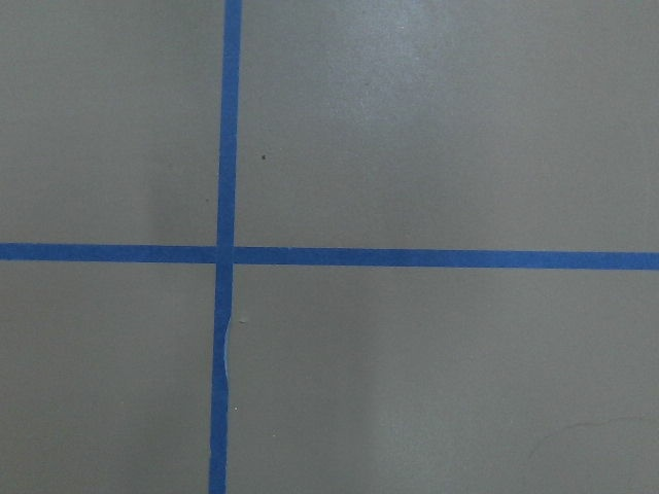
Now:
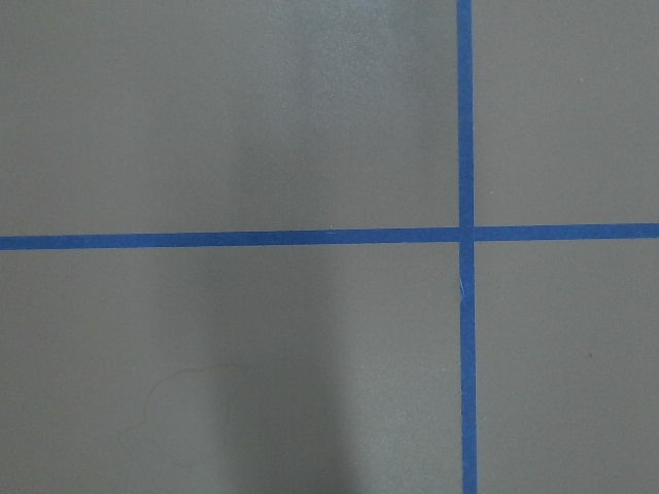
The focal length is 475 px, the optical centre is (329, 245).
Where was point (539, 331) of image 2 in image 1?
out of view
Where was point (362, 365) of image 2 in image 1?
out of view
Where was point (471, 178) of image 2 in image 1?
out of view
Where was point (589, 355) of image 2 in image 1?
out of view
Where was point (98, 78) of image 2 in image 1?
[460, 58]
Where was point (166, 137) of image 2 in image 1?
[545, 133]
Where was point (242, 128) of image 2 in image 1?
[639, 126]
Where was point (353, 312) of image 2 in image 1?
out of view
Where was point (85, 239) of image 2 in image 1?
[440, 255]
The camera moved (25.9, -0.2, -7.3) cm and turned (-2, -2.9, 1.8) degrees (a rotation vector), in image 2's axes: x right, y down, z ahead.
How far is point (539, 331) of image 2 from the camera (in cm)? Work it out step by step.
Match in image 1: out of view, so can't triangulate
Estimated depth ≈ 33.1 cm
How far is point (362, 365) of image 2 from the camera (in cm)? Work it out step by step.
Match in image 1: out of view, so can't triangulate
Estimated depth ≈ 33.8 cm
